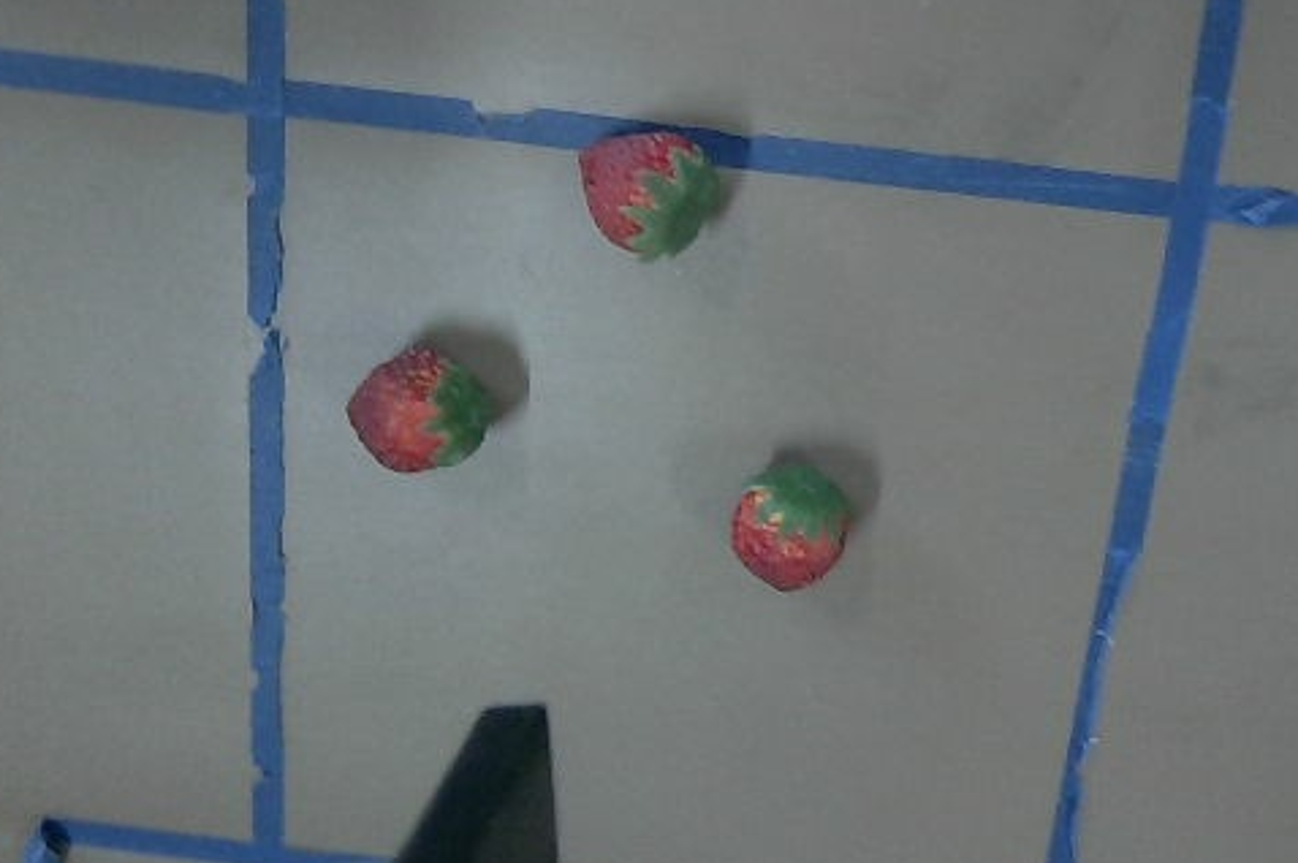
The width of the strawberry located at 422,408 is 0.033 m.
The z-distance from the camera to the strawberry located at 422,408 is 0.319 m.
